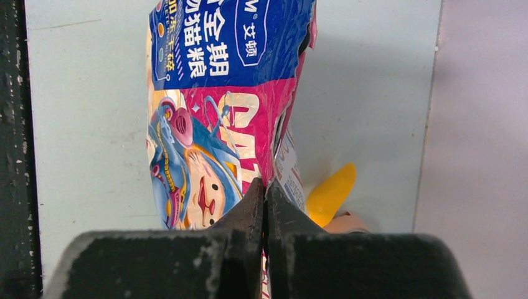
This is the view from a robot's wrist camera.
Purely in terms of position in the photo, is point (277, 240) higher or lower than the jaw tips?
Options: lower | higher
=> lower
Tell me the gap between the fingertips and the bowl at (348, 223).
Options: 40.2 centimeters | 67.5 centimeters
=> 40.2 centimeters
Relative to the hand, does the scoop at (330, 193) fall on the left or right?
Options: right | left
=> right
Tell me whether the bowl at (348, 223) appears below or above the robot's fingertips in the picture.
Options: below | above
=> below
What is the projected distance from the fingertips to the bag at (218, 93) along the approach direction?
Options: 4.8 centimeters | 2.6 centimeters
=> 4.8 centimeters
